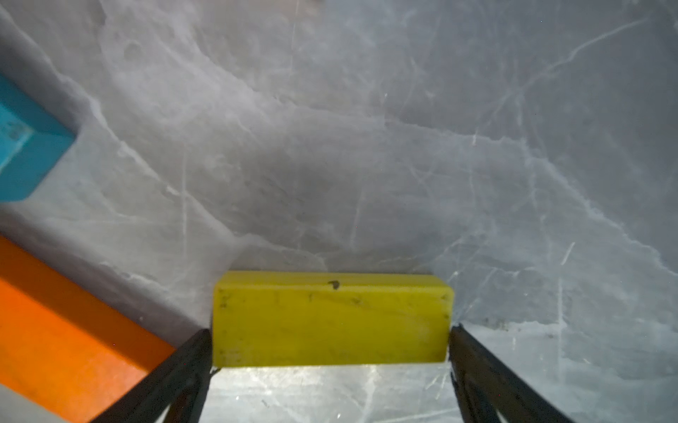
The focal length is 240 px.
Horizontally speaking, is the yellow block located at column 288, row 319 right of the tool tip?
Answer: no
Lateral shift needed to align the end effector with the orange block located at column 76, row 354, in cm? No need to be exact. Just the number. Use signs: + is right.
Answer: -9
